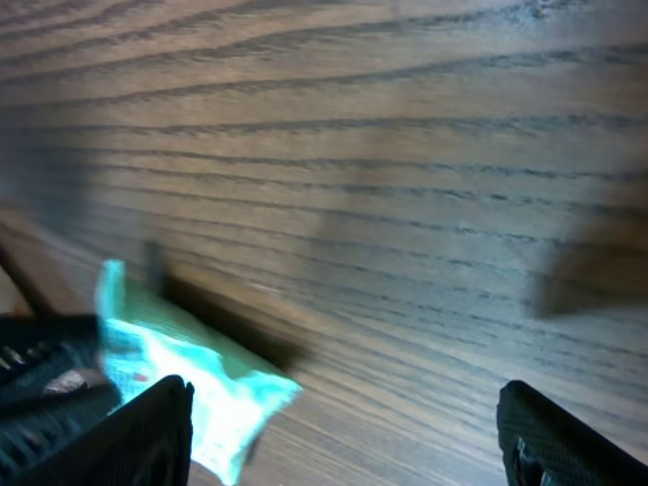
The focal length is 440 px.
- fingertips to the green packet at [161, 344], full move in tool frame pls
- It's 6.8 centimetres left, 2.5 centimetres down and 5.1 centimetres forward in the gripper's frame.
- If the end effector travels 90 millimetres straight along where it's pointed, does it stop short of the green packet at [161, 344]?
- no
